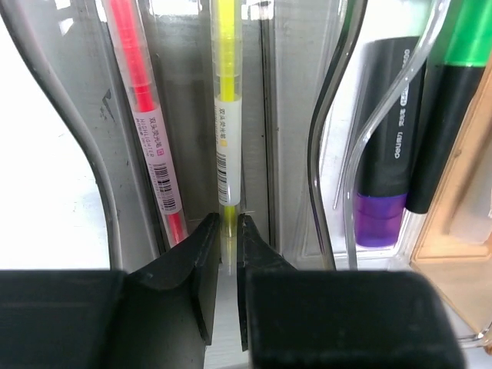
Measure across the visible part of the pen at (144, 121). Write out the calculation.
True size ≈ 1.1 cm
Endpoints: (135, 124), (162, 117)
Size in pixels = √((162 - 135)² + (124 - 117)²) = 28 px
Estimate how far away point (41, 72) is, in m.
0.117
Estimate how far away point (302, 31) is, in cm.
13.0
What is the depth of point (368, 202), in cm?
15.7
